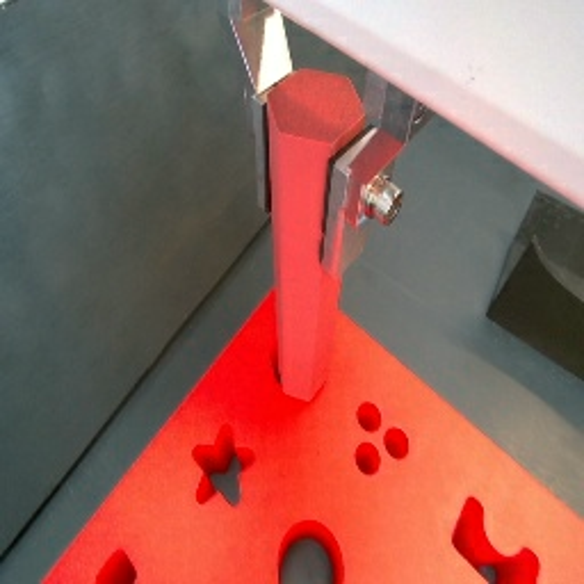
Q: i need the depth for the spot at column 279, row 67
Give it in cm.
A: About 13.2cm from the camera.
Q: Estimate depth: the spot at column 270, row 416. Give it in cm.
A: Estimated at 22.8cm.
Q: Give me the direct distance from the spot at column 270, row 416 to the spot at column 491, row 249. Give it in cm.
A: I'd say 26.2cm.
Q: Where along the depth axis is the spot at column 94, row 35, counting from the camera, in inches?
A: About 10.5in from the camera.
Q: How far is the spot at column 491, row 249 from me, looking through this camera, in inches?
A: That's 13.8in.
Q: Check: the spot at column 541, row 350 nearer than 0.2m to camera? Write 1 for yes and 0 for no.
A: 0
